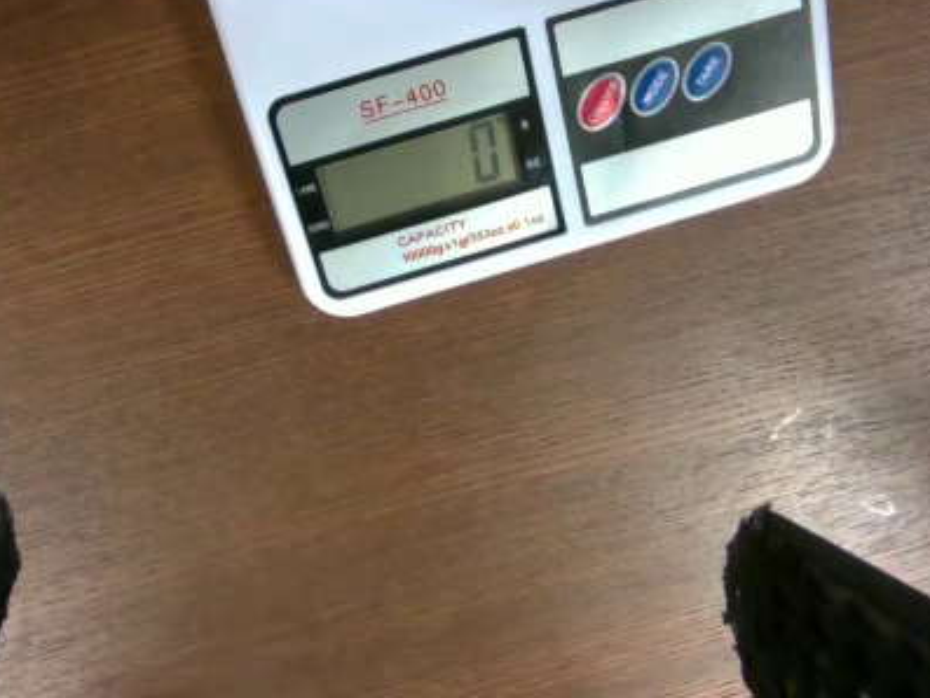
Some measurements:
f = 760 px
Give the along-axis distance from the fingertip plane to the scale near (521, 26). In inches, please. Tell me briefly. Answer: 5.1 inches or so.
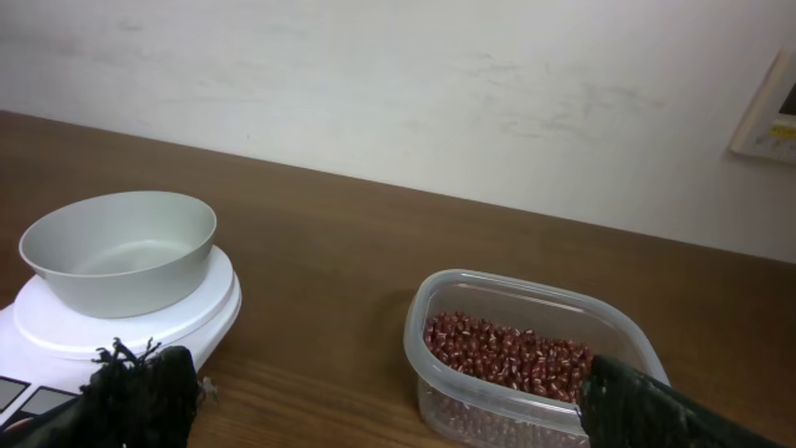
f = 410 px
Give the along-axis distance from the fingertip plane to the bowl near (117, 249). In inches, please. Tell me briefly. Answer: 8.7 inches or so.
